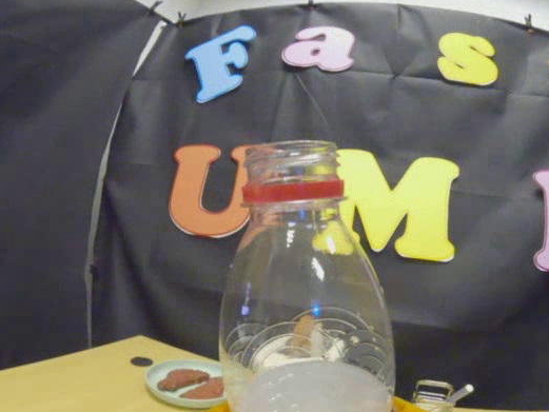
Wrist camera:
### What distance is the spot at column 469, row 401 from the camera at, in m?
Maybe 0.611 metres.

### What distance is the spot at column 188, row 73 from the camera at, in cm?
Depth: 128.0 centimetres.

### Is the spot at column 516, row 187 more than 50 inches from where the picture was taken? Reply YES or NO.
NO

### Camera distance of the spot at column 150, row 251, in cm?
The camera is 105.2 centimetres from the spot at column 150, row 251.

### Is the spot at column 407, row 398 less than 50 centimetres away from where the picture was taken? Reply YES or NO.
NO

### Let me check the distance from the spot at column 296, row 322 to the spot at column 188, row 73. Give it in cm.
roughly 140.7 centimetres

